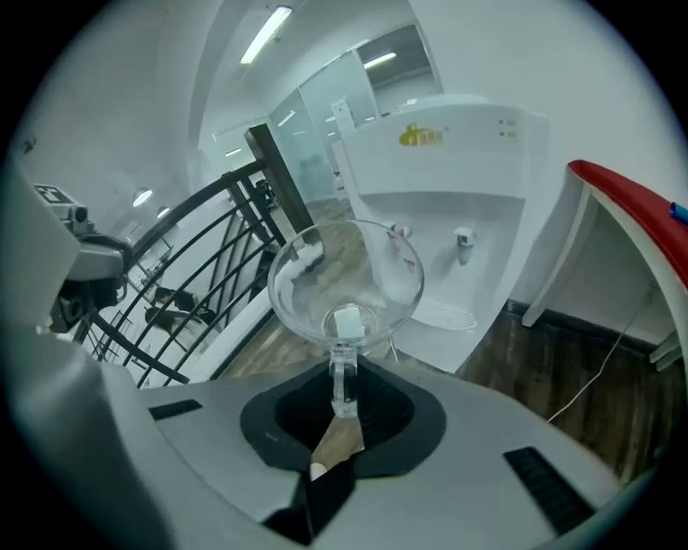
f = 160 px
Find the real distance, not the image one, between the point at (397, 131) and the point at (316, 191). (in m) 3.600
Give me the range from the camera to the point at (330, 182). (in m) 2.905
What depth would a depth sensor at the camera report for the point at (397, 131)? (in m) 0.158
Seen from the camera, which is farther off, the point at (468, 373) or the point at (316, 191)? point at (316, 191)
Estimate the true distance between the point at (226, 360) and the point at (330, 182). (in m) 3.209
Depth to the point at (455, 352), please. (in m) 0.437
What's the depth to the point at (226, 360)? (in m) 1.066
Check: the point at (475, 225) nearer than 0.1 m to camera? No.
